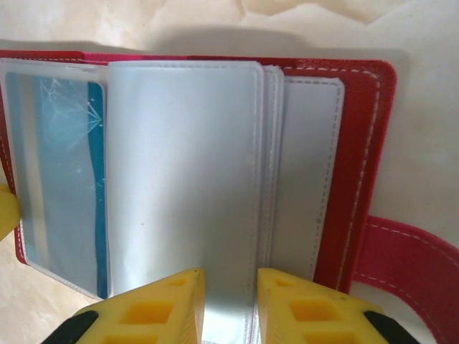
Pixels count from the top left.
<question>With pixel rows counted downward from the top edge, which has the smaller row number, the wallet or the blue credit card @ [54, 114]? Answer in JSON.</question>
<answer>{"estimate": "the blue credit card"}</answer>
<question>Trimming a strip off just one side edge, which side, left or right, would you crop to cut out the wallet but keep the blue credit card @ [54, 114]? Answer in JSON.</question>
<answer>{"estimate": "right"}</answer>
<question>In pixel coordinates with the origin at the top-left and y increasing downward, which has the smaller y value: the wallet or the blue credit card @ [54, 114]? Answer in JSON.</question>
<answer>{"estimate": "the blue credit card"}</answer>
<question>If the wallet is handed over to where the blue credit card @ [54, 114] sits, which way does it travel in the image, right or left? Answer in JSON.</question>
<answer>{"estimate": "left"}</answer>
